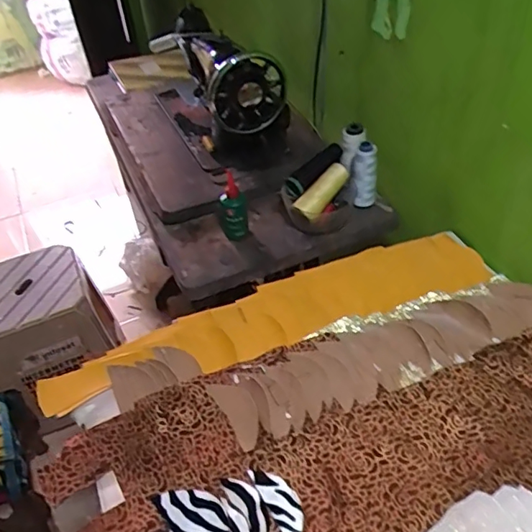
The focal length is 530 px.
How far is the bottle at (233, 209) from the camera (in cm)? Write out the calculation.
Edges: (227, 170), (235, 241)
True size: about 11.6 cm
Size in pixels = sqrt((235 - 227)^2 + (241 - 170)^2) = 71 px
Depth = focal length * true size / size in pixels = 530 * 11.6 / 71 = 86.6 cm
